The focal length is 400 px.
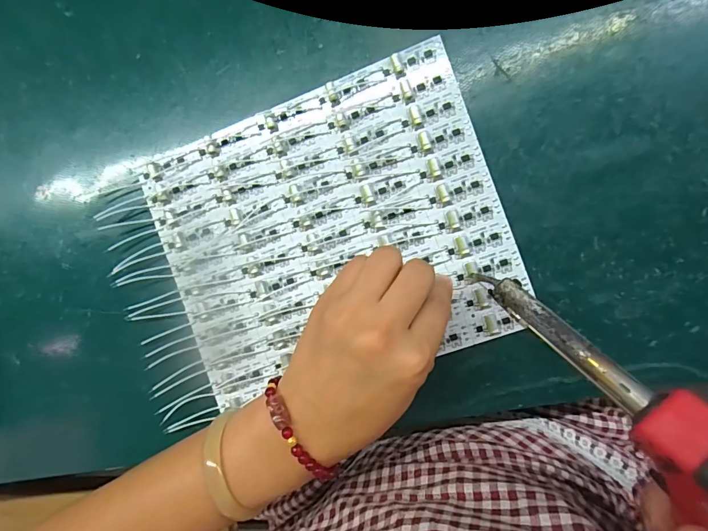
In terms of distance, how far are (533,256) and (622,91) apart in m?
0.114

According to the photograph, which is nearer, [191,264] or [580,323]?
[580,323]

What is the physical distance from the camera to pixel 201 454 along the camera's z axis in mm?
225

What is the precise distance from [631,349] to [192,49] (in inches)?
14.20

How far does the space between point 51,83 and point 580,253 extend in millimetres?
403

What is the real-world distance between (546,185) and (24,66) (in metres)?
0.396

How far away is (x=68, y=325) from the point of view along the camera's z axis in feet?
1.030

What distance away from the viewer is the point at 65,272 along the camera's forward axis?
31.3 centimetres

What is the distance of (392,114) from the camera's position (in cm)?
26.9

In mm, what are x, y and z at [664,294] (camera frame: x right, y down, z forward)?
(193, 18, 251)

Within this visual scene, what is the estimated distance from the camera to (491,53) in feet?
0.851

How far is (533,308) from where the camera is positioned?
21.2 cm

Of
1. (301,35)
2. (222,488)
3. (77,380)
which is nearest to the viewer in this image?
(222,488)

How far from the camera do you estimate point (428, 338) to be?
20.2 cm

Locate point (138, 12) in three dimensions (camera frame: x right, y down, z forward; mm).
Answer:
(-158, -185, 295)

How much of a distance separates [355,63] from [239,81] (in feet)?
0.277

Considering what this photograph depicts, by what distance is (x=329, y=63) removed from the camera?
0.277 m

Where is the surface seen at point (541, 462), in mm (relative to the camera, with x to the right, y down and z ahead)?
(135, 142, 291)

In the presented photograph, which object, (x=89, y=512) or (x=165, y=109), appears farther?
(x=165, y=109)

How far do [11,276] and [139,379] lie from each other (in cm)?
13.7

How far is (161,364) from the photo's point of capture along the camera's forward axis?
0.300 metres

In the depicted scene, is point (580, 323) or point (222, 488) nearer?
point (222, 488)

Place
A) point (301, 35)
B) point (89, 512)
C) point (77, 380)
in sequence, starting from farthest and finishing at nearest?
point (77, 380) > point (301, 35) > point (89, 512)
